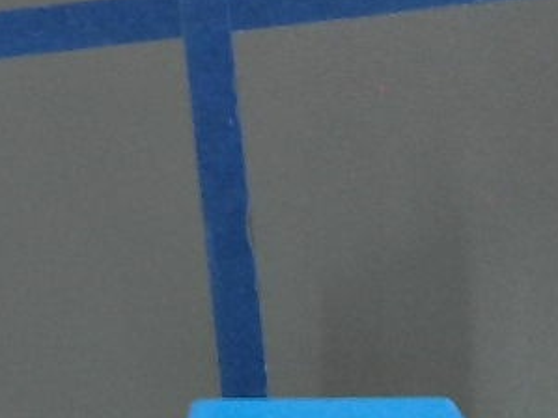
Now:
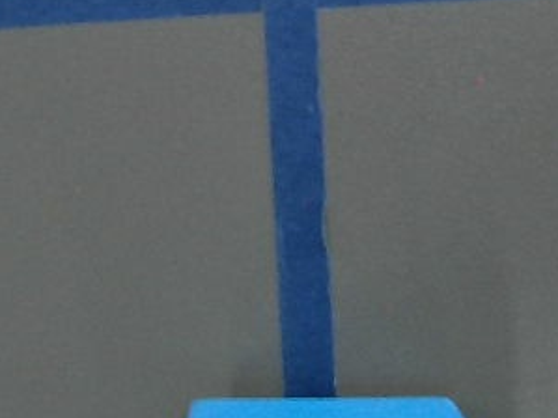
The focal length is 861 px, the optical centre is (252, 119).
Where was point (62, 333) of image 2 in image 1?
[21, 335]
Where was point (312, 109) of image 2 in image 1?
[232, 123]
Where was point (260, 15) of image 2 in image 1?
[180, 40]
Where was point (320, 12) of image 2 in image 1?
[234, 34]
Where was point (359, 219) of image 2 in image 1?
[280, 221]
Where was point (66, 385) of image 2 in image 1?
[27, 382]
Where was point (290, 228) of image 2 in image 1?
[218, 232]
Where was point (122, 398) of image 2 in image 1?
[77, 391]
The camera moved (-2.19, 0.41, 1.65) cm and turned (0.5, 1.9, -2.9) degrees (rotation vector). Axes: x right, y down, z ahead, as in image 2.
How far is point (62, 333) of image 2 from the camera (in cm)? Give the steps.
Same point in image 1: (21, 335)
Lens distortion: small
Corrected for the turn = (21, 335) rotated by (-0.5, -1.9, 2.9) degrees = (-21, 332)
Disparity in x = -21 - 62 = -83 px
Pixels from centre = -21 - 252 = -273 px
Depth = (focal length · move right - pixels from centre · move ahead) / disparity = (861 · (-2.19) - (-273) · 1.65) / (-83) = (-1885.59 - (-450.45)) / (-83) = -1435.14 / (-83) = 17.3 cm
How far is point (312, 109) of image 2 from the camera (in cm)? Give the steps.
Same point in image 1: (232, 123)
Lens distortion: small
Corrected for the turn = (232, 123) rotated by (-0.5, -1.9, 2.9) degrees = (203, 129)
Disparity in x = 203 - 312 = -109 px
Pixels from centre = 203 - 252 = -49 px
Depth = (focal length · move right - pixels from centre · move ahead) / disparity = (861 · (-2.19) - (-49) · 1.65) / (-109) = (-1885.59 - (-80.85)) / (-109) = -1804.74 / (-109) = 16.6 cm
